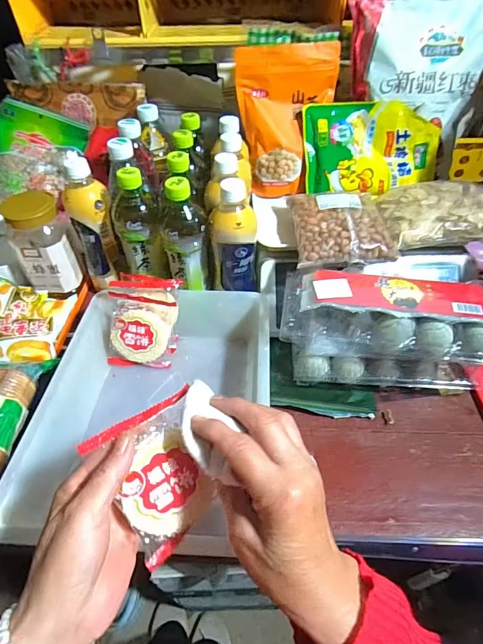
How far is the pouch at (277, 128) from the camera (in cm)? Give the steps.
Edge pixels: (290, 43), (289, 195)
Real size: about 24.3 cm
Size in pixels = sqrt((290 - 289)^2 + (195 - 43)^2) = 152 px
Focal length: about 390 px
Distance = focal length * real size / size in pixels = 390 * 24.3 / 152 = 62.3 cm
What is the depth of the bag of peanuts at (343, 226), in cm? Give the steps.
Edge pixels: (295, 236), (393, 237)
Real size: about 13.6 cm
Size in pixels = sqrt((393 - 295)^2 + (237 - 236)^2) = 98 px
Distance = focal length * real size / size in pixels = 390 * 13.6 / 98 = 54.1 cm
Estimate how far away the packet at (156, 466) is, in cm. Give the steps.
Edge pixels: (98, 432), (167, 559)
Real size: about 10.7 cm
Size in pixels = sqrt((167 - 98)^2 + (559 - 432)^2) = 145 px
Distance = focal length * real size / size in pixels = 390 * 10.7 / 145 = 28.8 cm
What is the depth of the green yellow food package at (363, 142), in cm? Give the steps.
Edge pixels: (303, 147), (438, 147)
Real size: about 21.3 cm
Size in pixels = 438 - 303 = 135 px
Distance = focal length * real size / size in pixels = 390 * 21.3 / 135 = 61.5 cm
